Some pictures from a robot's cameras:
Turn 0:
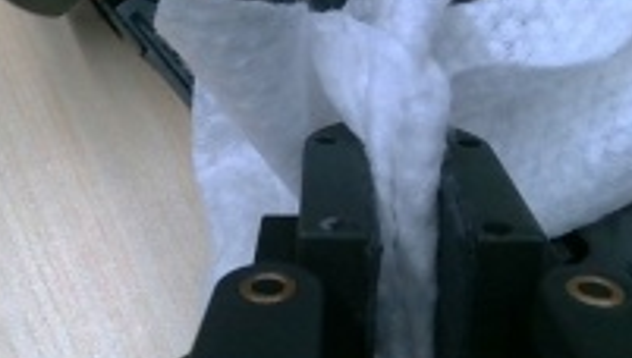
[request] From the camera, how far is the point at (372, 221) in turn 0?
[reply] Approximately 76 mm
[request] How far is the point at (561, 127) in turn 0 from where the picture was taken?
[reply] Approximately 100 mm
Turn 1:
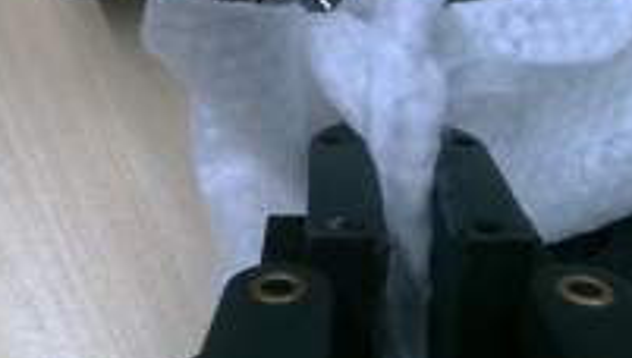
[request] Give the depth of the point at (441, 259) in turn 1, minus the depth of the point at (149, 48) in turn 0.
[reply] -63 mm
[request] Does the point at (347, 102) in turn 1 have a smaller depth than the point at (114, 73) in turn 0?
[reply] Yep
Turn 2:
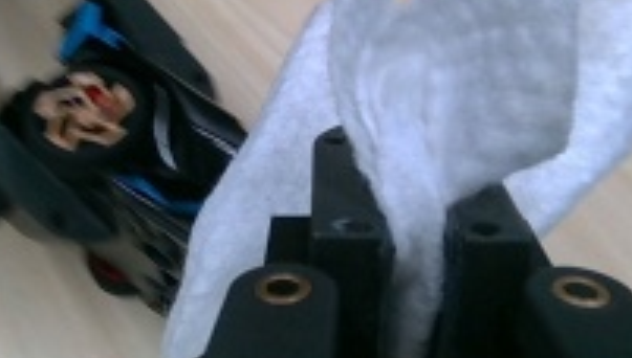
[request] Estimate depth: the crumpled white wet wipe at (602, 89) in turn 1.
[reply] Approximately 101 mm
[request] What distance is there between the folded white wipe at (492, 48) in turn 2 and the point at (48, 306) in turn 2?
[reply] Approximately 132 mm
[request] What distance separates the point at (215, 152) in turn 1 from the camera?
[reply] Approximately 115 mm
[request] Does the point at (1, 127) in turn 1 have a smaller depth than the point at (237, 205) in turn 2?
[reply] Nope
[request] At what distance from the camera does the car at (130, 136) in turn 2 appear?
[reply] Approximately 125 mm
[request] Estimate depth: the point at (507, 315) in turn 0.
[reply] Approximately 73 mm
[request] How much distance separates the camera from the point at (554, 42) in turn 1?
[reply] Approximately 101 mm
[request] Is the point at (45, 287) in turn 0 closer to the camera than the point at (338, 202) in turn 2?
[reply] Nope
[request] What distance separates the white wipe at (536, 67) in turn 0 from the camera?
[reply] Approximately 97 mm
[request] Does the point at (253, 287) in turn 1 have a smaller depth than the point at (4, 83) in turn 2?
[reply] Yep
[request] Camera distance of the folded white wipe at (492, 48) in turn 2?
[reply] Approximately 84 mm
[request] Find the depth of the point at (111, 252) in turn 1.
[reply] Approximately 138 mm
